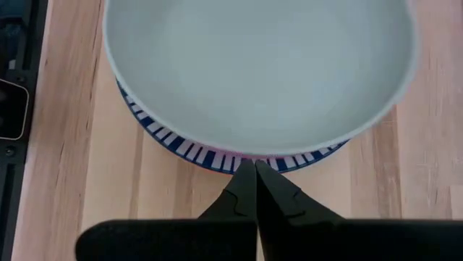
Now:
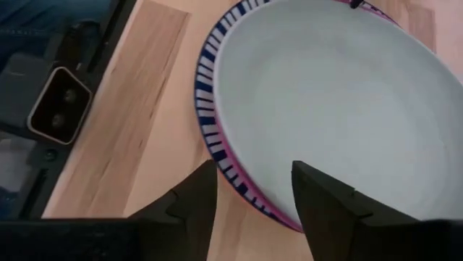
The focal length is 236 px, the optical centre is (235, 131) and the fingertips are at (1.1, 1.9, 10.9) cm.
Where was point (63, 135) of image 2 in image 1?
[9, 133]
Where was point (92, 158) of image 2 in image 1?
[48, 147]
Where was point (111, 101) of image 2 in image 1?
[52, 91]
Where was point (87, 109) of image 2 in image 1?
[29, 104]
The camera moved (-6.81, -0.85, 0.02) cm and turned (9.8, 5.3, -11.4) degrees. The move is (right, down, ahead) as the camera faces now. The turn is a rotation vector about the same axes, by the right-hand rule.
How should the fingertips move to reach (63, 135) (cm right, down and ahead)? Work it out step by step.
In image 1: (9, 133)
Lens distortion: small
Corrected for the turn = (9, 133) rotated by (-9.8, -5.3, 11.4) degrees = (-36, 124)
Disparity in x = -36 − 63 = -99 px
Pixels from centre = -36 − 235 = -271 px
Depth = (focal length × move right − pixels from centre × move ahead) ÷ disparity = (236 × (-6.81) − (-271) × 0.02) ÷ (-99) = (-1607.16 − (-5.42)) ÷ (-99) = -1601.74 ÷ (-99) = 16.2 cm
Right of the camera ≈ -12.0 cm
Down from the camera ≈ 0.3 cm
Offset = (right, down, depth) − fingertips = (-12.0, 0.3, 16.2) − (1.1, 1.9, 10.9) = (-13.1, -1.6, 5.3) cm
Between the fingers? no
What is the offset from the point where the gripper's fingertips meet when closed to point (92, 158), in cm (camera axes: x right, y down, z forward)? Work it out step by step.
In image 1: (48, 147)
Lens distortion: small
Corrected for the turn = (48, 147) rotated by (-9.8, -5.3, 11.4) degrees = (3, 147)
Disparity in x = 3 − 92 = -89 px
Pixels from centre = 3 − 235 = -232 px
Depth = (focal length × move right − pixels from centre × move ahead) ÷ disparity = (236 × (-6.81) − (-232) × 0.02) ÷ (-89) = (-1607.16 − (-4.64)) ÷ (-89) = -1602.52 ÷ (-89) = 18.0 cm
Right of the camera = (x − centre x) × depth ÷ focal length = (92 − 235) × 18.0 ÷ 236 = -10.9 cm
Down from the camera = (y − centre y) × depth ÷ focal length = (158 − 131) × 18.0 ÷ 236 = 2.1 cm
Offset = (right, down, depth) − fingertips = (-10.9, 2.1, 18.0) − (1.1, 1.9, 10.9) = (-12.0, 0.2, 7.1) cm
Between the fingers? no
